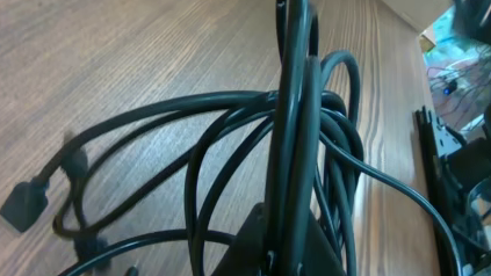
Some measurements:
**What's the depth of the black plug seen at column 24, row 204 in this frame (inches)? A rough figure will do.**
8 inches

